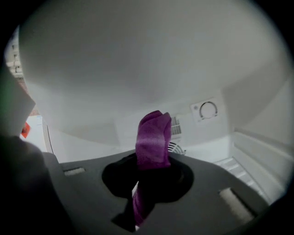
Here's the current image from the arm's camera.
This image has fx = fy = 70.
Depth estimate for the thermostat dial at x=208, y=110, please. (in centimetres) About 12.7 centimetres.
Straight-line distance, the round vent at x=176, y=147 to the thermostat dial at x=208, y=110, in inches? About 4.4 inches.
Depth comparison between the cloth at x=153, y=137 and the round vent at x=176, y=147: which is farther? The round vent.
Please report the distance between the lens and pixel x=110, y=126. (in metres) About 0.224 metres.
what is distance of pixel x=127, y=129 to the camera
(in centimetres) About 21.7 centimetres.
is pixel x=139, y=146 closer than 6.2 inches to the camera Yep.
